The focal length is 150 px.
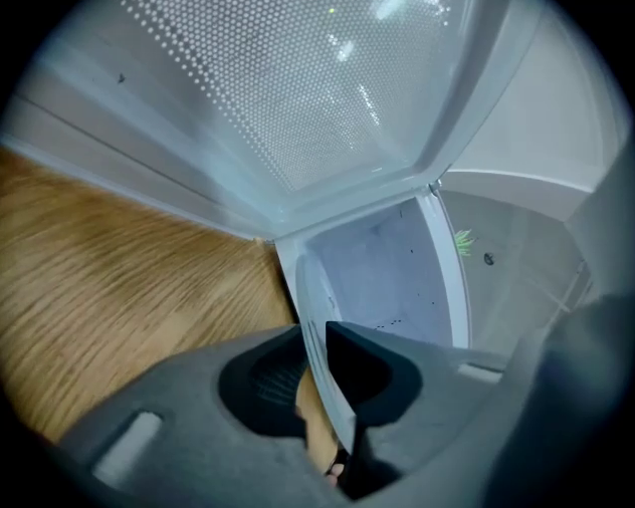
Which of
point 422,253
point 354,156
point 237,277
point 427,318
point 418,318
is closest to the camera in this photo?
point 354,156

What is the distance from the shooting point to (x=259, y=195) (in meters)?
0.108

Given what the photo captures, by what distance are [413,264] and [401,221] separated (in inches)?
3.87

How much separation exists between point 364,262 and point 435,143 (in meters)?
0.371

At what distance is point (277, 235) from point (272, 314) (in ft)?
0.322

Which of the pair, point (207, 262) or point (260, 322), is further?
point (260, 322)

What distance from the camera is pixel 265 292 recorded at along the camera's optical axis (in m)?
0.179

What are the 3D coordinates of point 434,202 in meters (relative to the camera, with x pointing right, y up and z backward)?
(0.156, 0.069, -0.167)

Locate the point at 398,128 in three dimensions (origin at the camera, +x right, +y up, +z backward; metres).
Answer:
(0.054, 0.083, -0.075)

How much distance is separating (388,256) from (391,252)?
0.028 metres

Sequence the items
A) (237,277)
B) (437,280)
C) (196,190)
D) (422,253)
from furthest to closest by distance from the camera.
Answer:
(422,253) > (437,280) > (237,277) > (196,190)

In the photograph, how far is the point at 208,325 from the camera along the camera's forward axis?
0.090 metres

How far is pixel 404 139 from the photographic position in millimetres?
86

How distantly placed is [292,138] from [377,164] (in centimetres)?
7.6

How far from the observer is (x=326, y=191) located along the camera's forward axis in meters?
0.134

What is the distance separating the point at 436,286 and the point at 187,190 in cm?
31.0

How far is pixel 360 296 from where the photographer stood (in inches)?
17.46

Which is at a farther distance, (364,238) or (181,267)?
(364,238)

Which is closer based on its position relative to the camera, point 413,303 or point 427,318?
point 427,318

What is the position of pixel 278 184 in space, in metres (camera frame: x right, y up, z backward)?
(-0.029, 0.053, -0.106)

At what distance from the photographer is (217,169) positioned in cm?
7.1

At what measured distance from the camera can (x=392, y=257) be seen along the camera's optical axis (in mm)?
387

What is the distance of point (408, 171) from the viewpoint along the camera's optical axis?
4.93 inches
